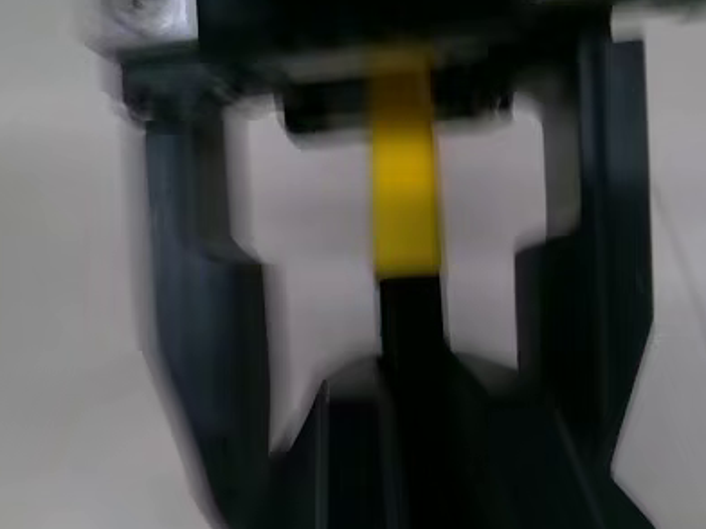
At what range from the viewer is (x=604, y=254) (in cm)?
9.6

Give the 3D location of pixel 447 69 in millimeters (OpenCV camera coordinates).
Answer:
(14, -29, 109)

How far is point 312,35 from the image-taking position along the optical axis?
0.08 metres

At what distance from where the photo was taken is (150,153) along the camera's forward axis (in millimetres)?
98

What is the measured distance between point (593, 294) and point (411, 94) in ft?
0.13

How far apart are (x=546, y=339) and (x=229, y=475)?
4.9 centimetres

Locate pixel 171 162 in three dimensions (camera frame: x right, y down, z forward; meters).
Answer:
(-0.025, -0.014, 0.097)

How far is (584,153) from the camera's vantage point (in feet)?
0.32

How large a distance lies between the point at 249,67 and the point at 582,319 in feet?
0.18

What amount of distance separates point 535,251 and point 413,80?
1.21 inches

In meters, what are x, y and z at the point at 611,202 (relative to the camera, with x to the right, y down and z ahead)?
(0.034, -0.008, 0.097)

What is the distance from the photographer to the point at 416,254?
100 mm

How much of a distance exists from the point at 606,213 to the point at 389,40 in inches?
1.47

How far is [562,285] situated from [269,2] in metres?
0.05

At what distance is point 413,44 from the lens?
0.275 ft

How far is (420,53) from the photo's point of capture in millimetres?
90

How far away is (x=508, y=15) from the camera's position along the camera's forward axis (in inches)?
3.33

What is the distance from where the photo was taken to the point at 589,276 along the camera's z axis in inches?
3.79
